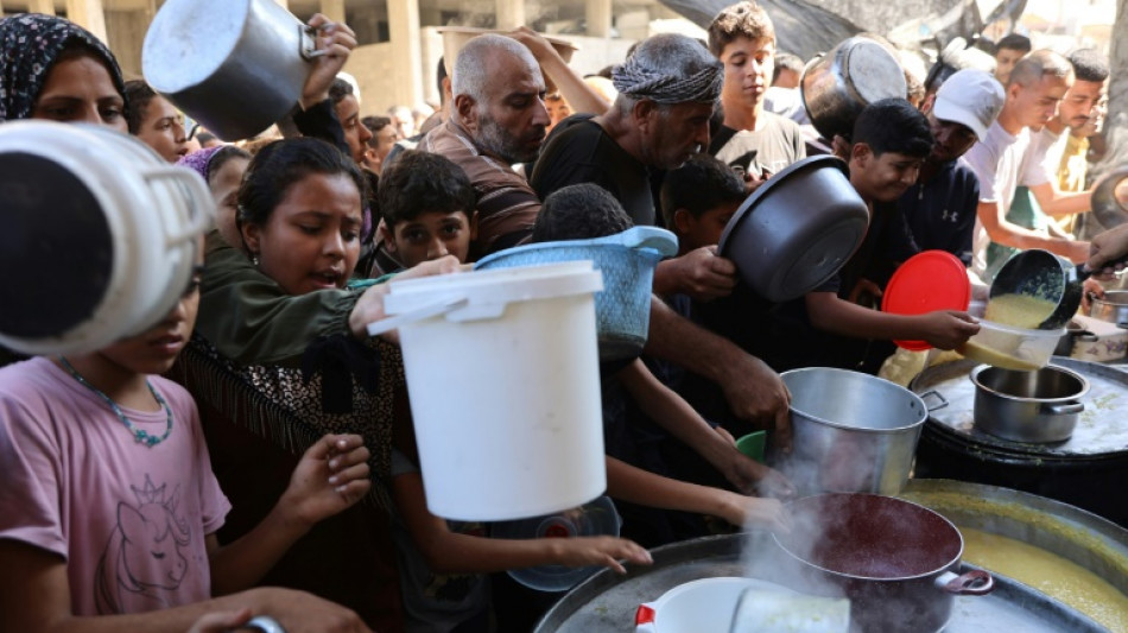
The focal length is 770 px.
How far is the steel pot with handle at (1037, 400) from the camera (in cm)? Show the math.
Opposite edges: (973, 404), (1084, 404)
Actual size ≈ 33.2 cm
Apparent size = 1084 - 973 = 111 px
Distance from the camera = focal length · actual size / apparent size = 770 · 33.2 / 111 = 230.3 cm
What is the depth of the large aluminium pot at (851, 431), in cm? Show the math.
Opposite edges: (788, 414), (928, 414)
Actual size ≈ 32.8 cm
Apparent size = 928 - 788 = 140 px
Distance from the camera = focal length · actual size / apparent size = 770 · 32.8 / 140 = 180.4 cm
